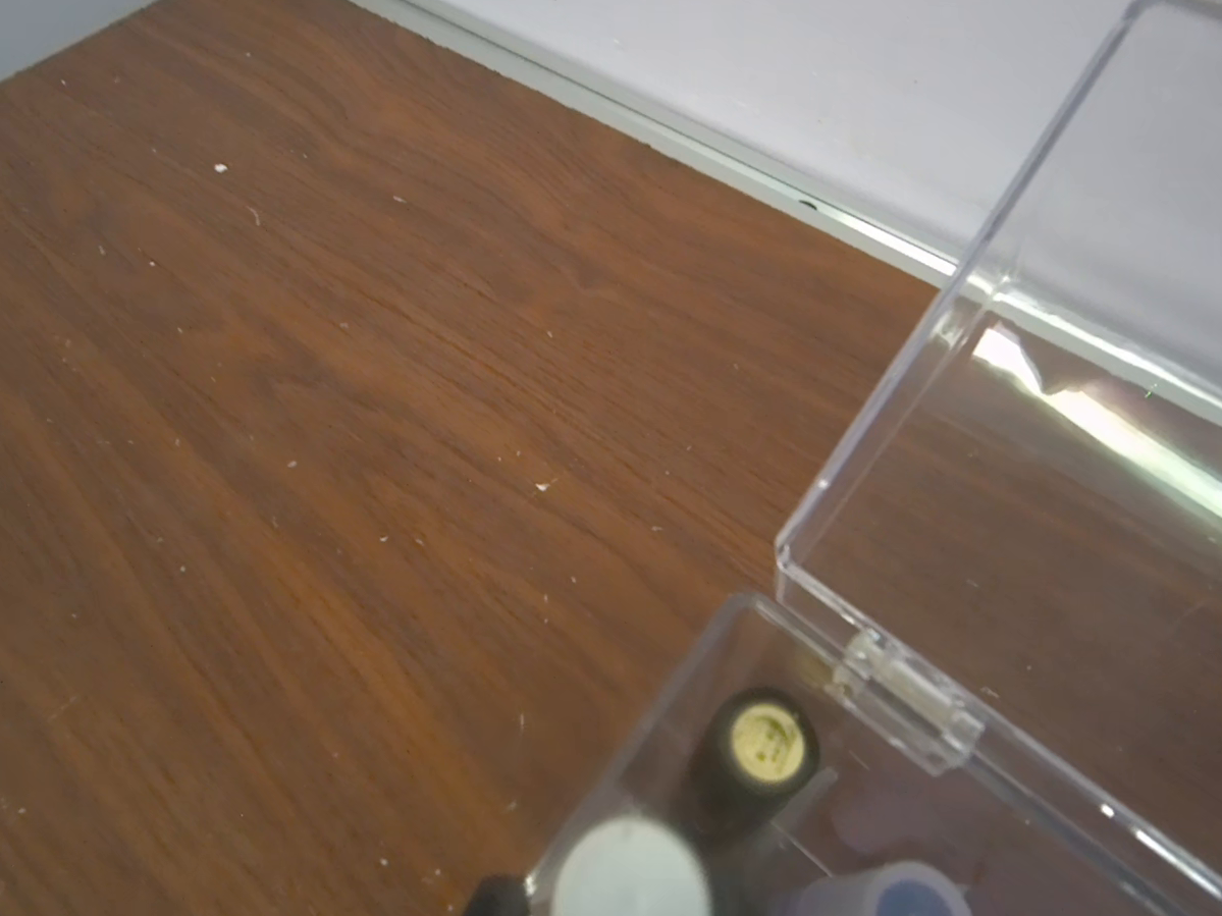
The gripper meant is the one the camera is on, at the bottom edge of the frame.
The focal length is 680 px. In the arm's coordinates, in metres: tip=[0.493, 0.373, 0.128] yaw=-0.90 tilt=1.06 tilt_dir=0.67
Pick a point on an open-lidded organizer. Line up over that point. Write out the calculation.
Open-lidded organizer: pixel (1143, 627)
Spot straight below the gripper: (584, 909)
Offset right in the picture ≈ 0.184 m
Offset up in the picture ≈ 0.090 m
Picture right, in the arm's axes = (cos(yaw), sin(yaw)) = (cos(-0.90), sin(-0.90)) = (0.622, -0.783)
Picture up, in the arm's axes = (-sin(yaw), cos(yaw)) = (0.783, 0.622)
Move = offset right * picture right + offset up * picture up = 0.184 * (0.622, -0.783) + 0.090 * (0.783, 0.622) = (0.185, -0.088) m
Target = tip + move = (0.493, 0.373) + (0.185, -0.088) = (0.678, 0.285) m
Length of the move = sqrt(0.185^2 + (-0.088)^2) = 0.205 m
Lined up already (within 0.02 m)? 0.205 >= 0.02, so no
